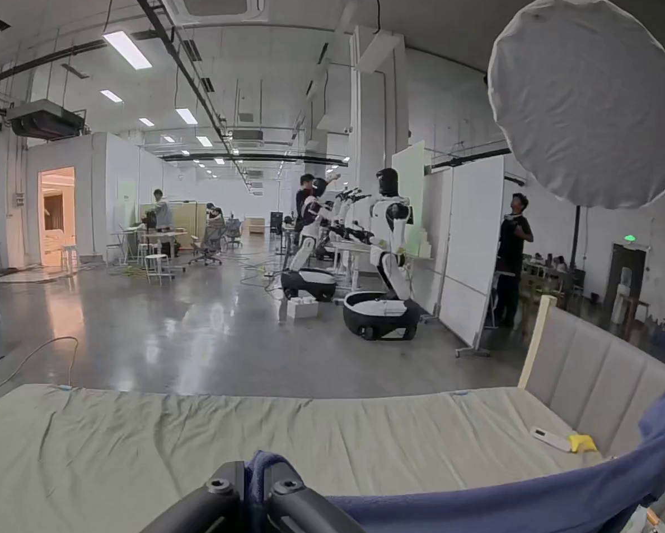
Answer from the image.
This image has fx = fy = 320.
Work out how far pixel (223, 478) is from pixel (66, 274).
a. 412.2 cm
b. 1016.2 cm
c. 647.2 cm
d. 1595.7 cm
c. 647.2 cm
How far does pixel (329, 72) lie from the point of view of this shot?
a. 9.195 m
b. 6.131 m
b. 6.131 m
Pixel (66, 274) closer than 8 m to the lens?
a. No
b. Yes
b. Yes
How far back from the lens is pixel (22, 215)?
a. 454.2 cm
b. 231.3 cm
a. 454.2 cm
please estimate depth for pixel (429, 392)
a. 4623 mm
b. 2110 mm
b. 2110 mm
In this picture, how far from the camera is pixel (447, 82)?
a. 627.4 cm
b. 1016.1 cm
a. 627.4 cm
